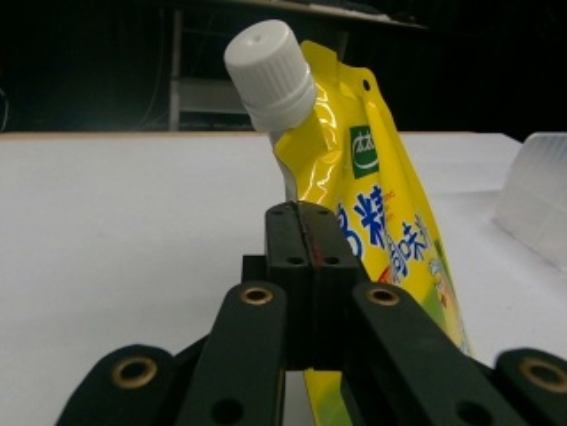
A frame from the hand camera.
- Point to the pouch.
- <380, 205>
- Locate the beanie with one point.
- I can't see the beanie here.
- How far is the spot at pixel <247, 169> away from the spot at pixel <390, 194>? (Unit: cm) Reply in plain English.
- In the real scene, the spot at pixel <247, 169> and the spot at pixel <390, 194> are separated by 26.9 centimetres, point to point.
